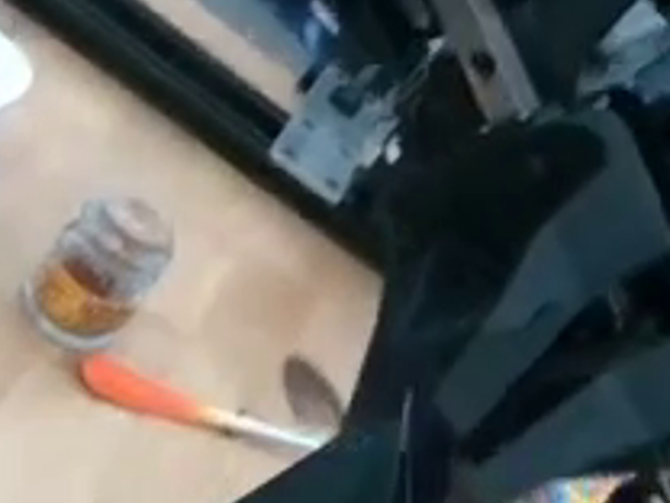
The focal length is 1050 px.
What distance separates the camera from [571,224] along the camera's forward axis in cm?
18.1

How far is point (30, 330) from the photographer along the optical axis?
432 mm

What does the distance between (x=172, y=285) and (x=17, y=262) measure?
0.249ft

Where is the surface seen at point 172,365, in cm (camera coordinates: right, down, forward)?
(-6.7, 4.9, 46.4)

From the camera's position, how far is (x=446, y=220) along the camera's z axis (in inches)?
8.00

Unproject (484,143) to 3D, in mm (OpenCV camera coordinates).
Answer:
(29, -21, 201)

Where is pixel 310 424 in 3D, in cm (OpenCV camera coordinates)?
(-0.9, 8.0, 49.2)

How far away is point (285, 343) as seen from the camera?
0.528 m

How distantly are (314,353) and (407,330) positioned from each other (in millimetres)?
349

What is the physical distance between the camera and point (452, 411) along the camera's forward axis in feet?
0.550

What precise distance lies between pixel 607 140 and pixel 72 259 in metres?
0.287

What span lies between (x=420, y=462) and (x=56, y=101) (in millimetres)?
445

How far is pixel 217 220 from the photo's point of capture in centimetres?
57.3

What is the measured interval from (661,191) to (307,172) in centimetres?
44.0

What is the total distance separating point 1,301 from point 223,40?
1.174ft

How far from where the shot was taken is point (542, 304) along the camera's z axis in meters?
0.179

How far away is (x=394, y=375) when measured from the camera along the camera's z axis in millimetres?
182

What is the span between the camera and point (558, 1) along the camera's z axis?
0.212 metres
